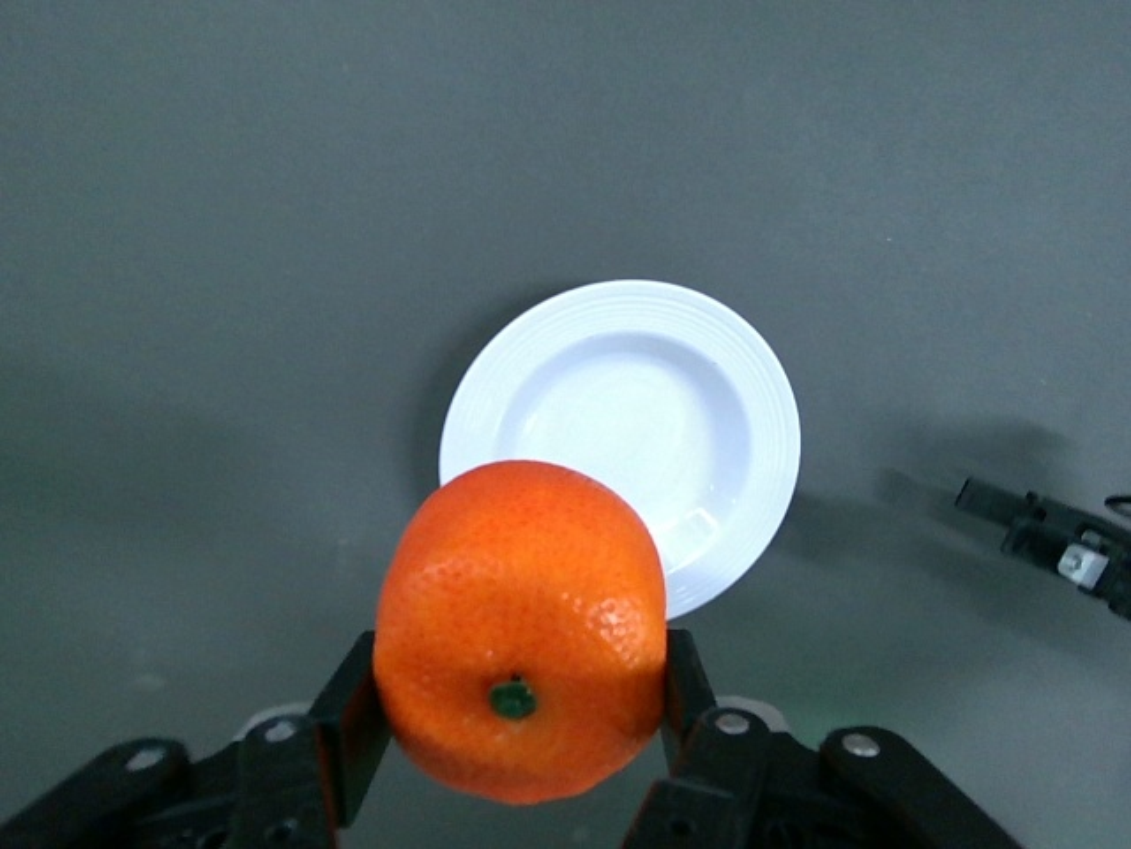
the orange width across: 56 mm
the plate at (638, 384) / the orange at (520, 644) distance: 318 mm
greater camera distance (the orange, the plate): the plate
